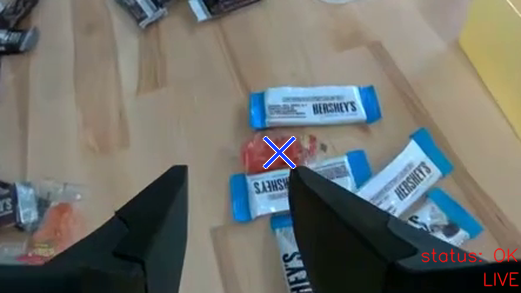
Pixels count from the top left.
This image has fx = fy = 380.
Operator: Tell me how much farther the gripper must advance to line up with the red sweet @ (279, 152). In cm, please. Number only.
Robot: 14.2
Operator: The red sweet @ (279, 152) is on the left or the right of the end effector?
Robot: right
